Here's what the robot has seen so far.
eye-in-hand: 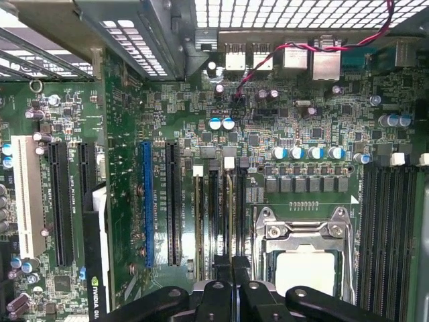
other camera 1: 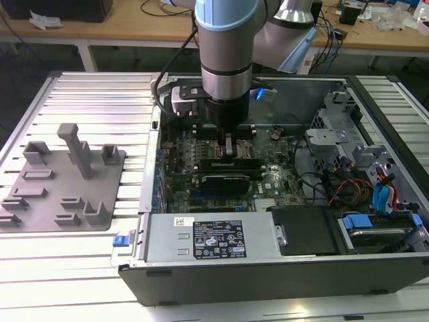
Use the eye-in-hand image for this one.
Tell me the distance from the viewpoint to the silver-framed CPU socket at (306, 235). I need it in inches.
8

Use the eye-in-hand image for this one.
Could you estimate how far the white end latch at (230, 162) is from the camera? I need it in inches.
7

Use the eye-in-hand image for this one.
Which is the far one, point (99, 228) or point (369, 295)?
point (369, 295)

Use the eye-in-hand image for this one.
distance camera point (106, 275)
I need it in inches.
5

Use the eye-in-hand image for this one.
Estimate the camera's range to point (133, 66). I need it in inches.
6

